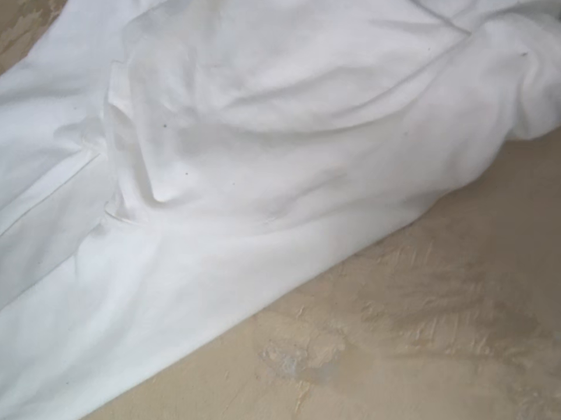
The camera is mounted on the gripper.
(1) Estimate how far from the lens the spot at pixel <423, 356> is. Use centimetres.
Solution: 15.6 cm
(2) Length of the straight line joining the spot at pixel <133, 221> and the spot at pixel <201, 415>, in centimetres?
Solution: 11.0 cm
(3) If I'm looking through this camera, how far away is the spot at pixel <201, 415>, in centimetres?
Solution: 20.2 cm
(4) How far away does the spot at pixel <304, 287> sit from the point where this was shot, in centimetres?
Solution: 19.1 cm
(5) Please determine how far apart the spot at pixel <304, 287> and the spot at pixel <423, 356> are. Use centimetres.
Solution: 6.4 cm
